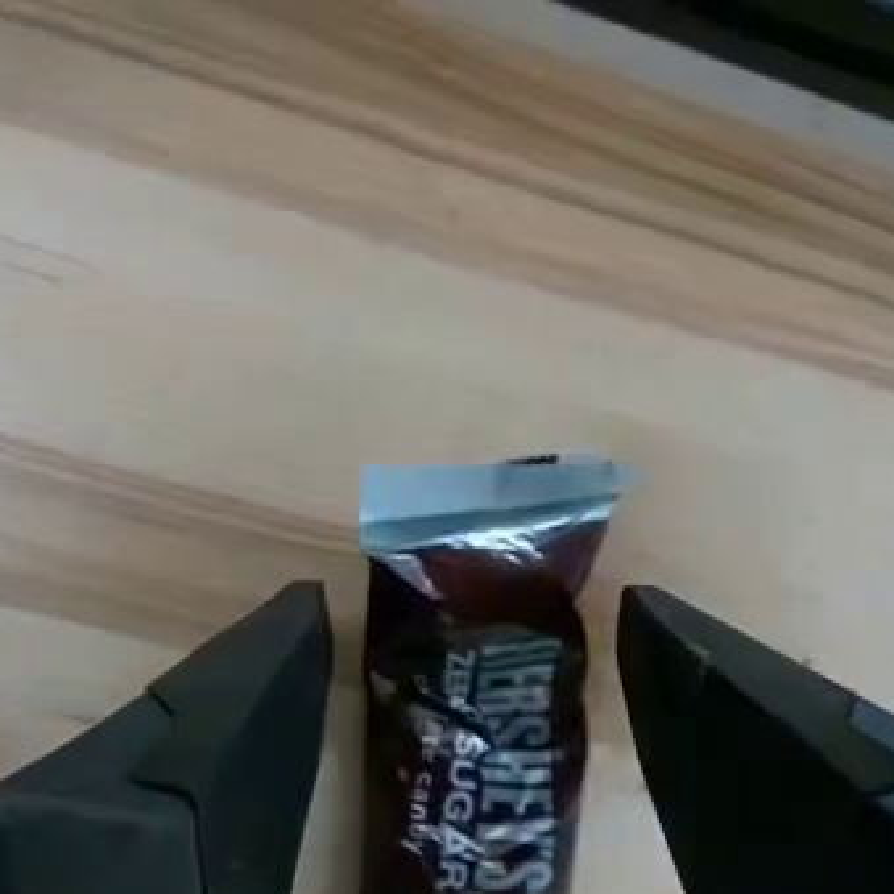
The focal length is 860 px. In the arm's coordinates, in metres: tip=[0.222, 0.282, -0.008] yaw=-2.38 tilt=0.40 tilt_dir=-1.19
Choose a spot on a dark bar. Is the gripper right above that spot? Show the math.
Dark bar: pixel (476, 692)
Where the gripper would land: (485, 630)
Error right in the picture ≈ -0.004 m
Error up in the picture ≈ -0.004 m
Picture right, in the arm's axes = (cos(yaw), sin(yaw)) = (cos(-2.38), sin(-2.38)) = (-0.724, -0.690)
Picture up, in the arm's axes = (-sin(yaw), cos(yaw)) = (0.690, -0.724)
Move = error right × picture right + error up × picture up = -0.004 × (-0.724, -0.690) + (-0.004) × (0.690, -0.724) = (0.000, 0.006) m
New position = tip + move = (0.222, 0.282) + (0.000, 0.006) = (0.222, 0.288) m
Distance to move = √(0.000² + 0.006²) = 0.006 m
Lined up (within 0.02 m)? 0.006 < 0.02, so yes
